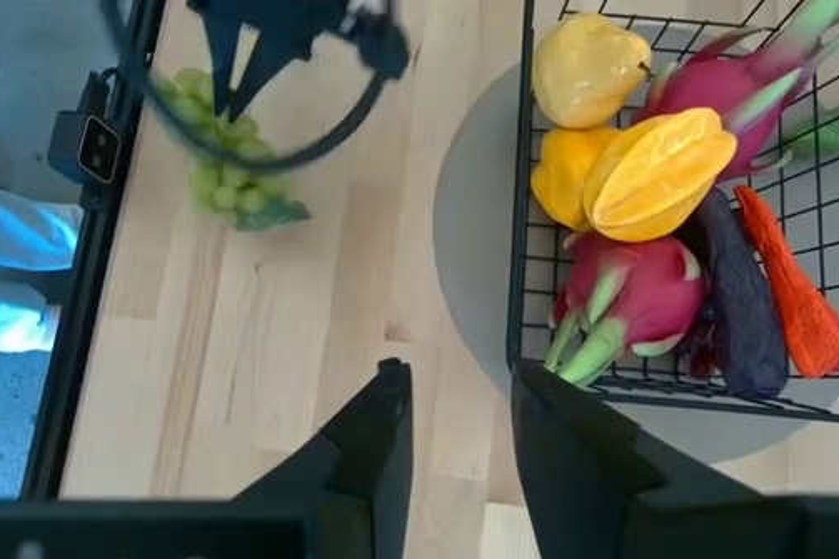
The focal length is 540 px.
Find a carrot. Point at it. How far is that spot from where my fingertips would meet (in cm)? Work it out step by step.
Where the fingertips would meet: at (443, 390), depth ≈ 10.9 cm
Carrot: at (821, 342), depth ≈ 33.0 cm
Ahead = object depth - fingertip depth = 33.0 - 10.9 = 22.1 cm
Right of the fingertips ≈ 25.6 cm
Down from the fingertips ≈ 0.9 cm
Total distance = √(ahead² + right² + down²) = √(22.1² + 25.6² + 0.9²) = 33.8 cm
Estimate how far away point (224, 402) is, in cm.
42.5
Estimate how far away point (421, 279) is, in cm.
44.5
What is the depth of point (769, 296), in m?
0.351
